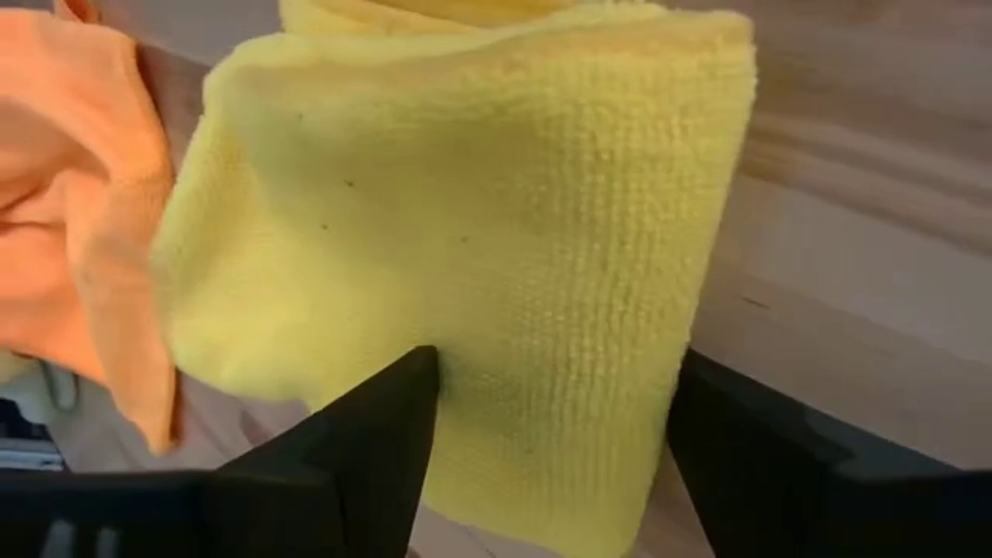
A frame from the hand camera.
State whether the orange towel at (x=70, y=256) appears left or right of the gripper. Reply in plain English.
Relative to my fingers, the orange towel at (x=70, y=256) is on my left.

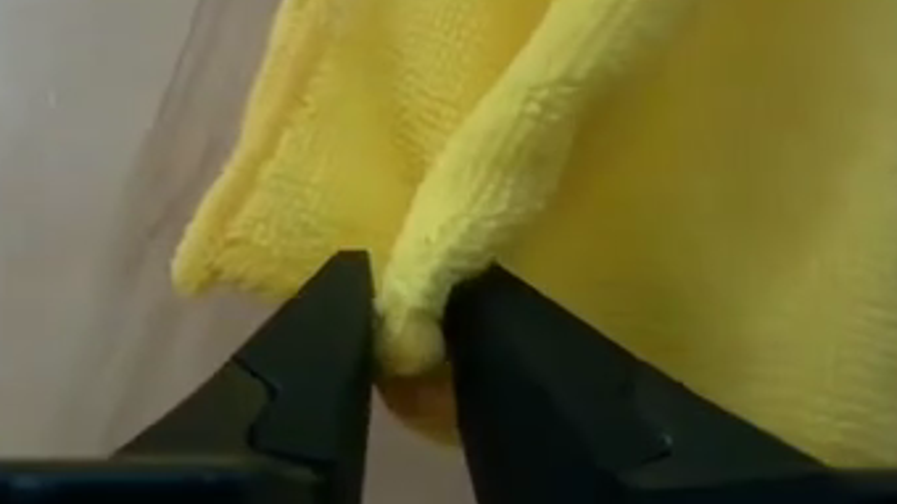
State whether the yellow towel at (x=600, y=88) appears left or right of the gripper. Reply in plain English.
Relative to my fingers, the yellow towel at (x=600, y=88) is on my right.

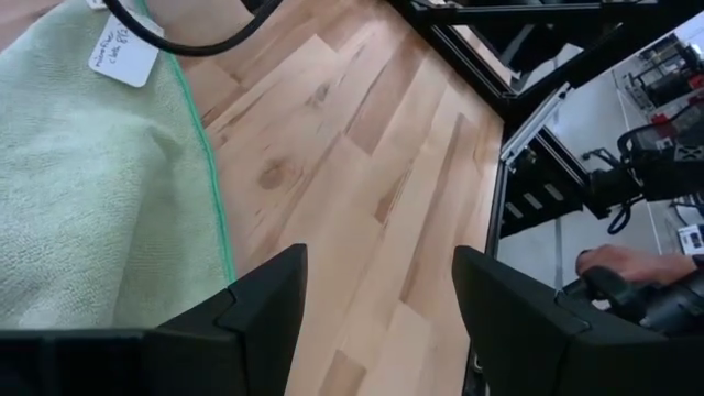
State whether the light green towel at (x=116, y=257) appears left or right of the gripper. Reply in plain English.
Relative to my fingers, the light green towel at (x=116, y=257) is on my left.

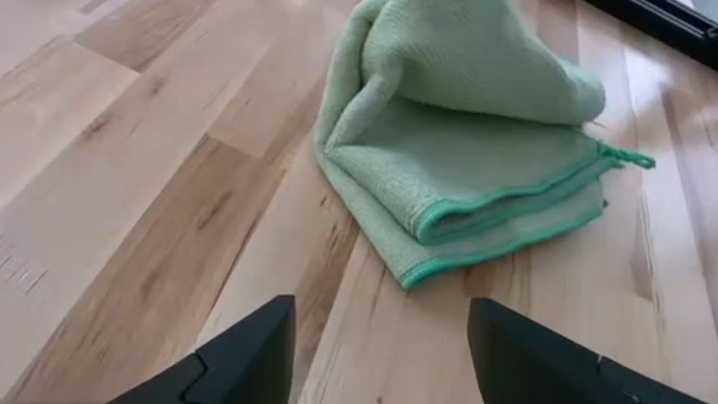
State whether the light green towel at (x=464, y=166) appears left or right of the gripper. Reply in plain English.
Relative to my fingers, the light green towel at (x=464, y=166) is on my right.

